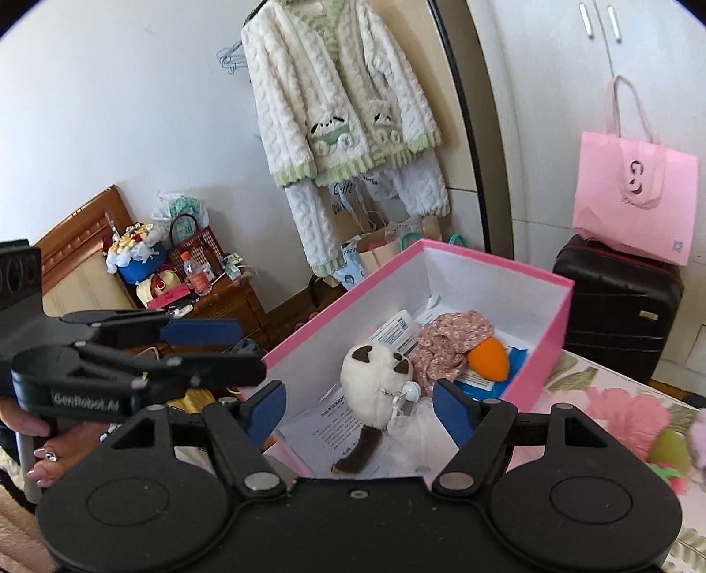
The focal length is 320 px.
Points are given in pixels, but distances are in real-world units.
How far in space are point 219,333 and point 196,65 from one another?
1.419 metres

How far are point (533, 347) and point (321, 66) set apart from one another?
34.55 inches

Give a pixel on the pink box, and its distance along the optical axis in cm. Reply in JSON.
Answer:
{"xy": [547, 340], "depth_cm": 25.1}

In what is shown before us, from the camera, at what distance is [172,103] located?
99.2 cm

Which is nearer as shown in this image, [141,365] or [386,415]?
[141,365]

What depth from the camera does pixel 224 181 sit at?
1.286m

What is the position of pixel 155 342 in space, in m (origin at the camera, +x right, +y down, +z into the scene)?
(-0.135, 0.020, 0.190)

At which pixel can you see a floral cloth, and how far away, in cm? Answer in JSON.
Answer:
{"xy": [450, 342], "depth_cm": 32.1}

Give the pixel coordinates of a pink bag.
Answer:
[636, 199]

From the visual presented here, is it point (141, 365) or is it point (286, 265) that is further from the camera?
point (286, 265)

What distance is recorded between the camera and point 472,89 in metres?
0.862

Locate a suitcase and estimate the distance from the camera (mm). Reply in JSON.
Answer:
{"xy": [618, 309], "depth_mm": 587}

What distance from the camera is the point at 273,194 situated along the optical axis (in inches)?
56.88

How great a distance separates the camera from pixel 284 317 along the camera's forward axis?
169.5cm

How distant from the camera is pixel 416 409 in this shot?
0.304 meters

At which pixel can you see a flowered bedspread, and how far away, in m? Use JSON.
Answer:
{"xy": [618, 410], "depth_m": 0.255}

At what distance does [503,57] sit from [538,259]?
632mm

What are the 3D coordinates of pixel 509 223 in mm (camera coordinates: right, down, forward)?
(589, -347, 1147)

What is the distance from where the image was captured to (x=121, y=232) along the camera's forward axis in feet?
3.432

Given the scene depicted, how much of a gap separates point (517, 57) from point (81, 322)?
982 mm

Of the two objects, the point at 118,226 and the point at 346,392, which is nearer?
the point at 346,392

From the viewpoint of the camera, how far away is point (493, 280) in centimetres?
35.3

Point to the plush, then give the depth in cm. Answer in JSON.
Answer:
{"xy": [377, 388], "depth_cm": 30.9}
